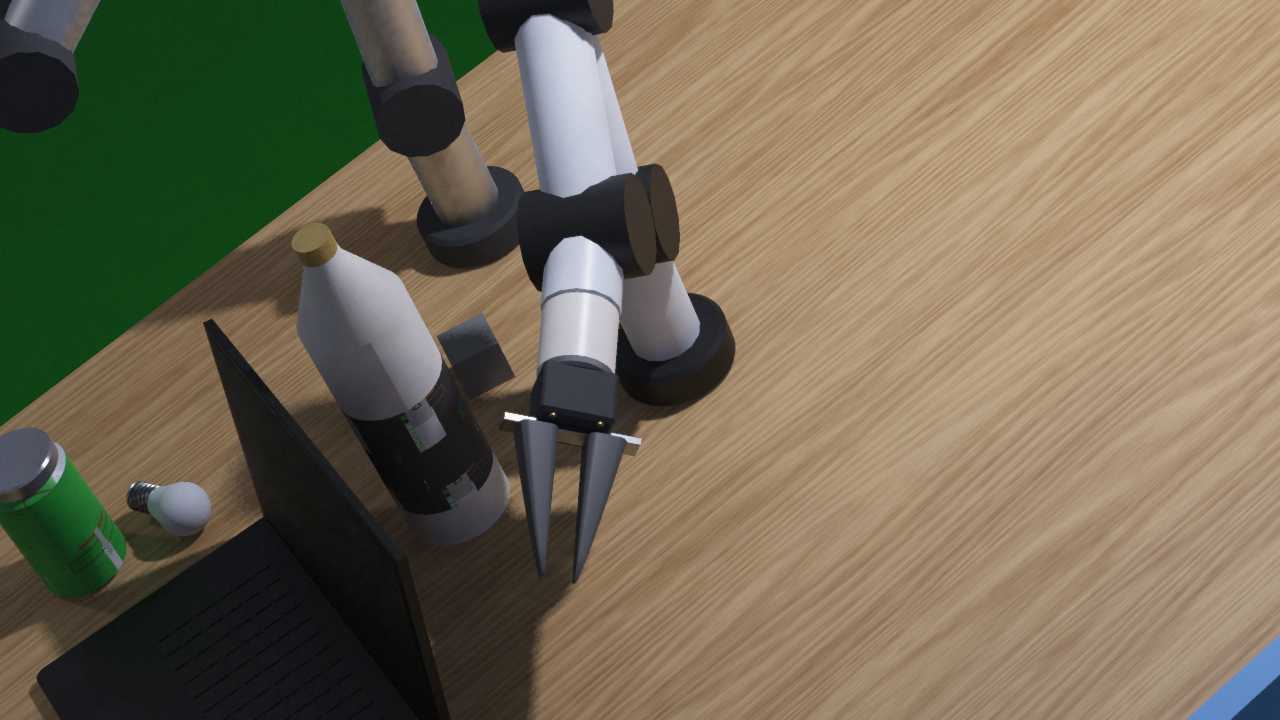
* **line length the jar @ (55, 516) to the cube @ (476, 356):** 0.36 m
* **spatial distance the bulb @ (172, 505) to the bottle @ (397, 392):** 0.30 m
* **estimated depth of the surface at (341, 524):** 2.06 m
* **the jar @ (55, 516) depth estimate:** 2.27 m
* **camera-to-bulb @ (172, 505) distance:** 2.32 m
